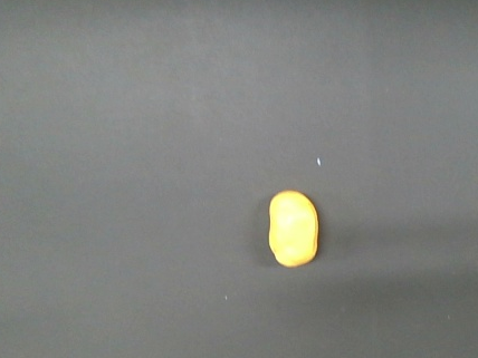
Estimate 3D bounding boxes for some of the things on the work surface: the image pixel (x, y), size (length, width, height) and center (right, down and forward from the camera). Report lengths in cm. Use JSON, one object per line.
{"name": "yellow oval object", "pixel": [293, 218], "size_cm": [8.9, 5.7, 4.4], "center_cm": [6.6, 6.0, 52.2]}

